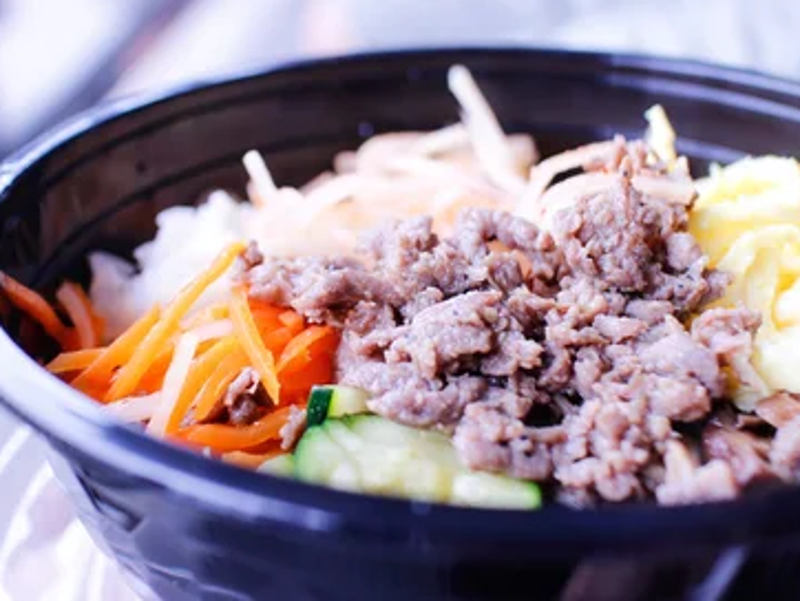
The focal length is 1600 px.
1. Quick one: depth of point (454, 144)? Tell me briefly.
Looks like 30.6 centimeters.
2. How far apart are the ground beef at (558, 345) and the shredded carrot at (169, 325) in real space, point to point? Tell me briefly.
Estimated: 6.1 centimeters.
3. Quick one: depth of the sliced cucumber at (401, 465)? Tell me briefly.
Looks like 21.8 centimeters.
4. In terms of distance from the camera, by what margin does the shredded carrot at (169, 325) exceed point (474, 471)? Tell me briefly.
About 3.4 centimeters.
